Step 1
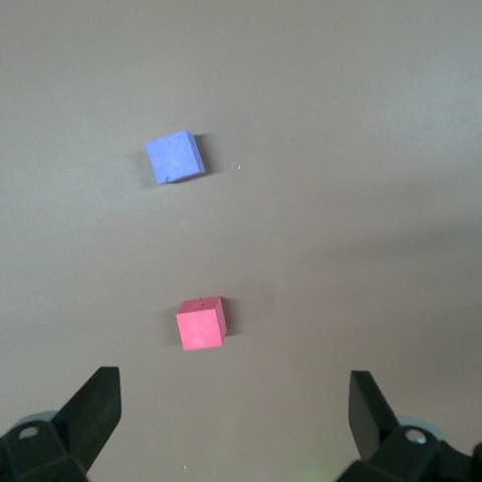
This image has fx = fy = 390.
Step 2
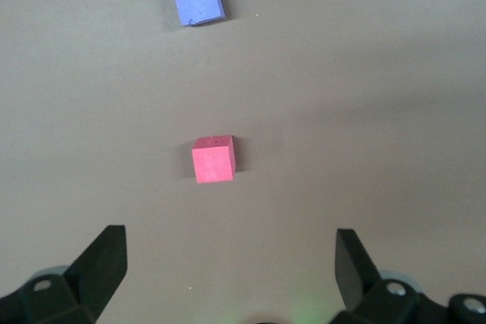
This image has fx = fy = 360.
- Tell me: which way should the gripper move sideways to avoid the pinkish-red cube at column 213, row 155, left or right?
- right
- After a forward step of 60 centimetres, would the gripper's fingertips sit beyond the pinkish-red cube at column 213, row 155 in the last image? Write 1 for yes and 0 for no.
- 1
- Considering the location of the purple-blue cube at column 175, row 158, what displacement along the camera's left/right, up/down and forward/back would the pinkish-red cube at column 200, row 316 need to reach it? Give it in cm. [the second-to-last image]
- 2.8 centimetres to the left, 22.6 centimetres up, 4.1 centimetres back
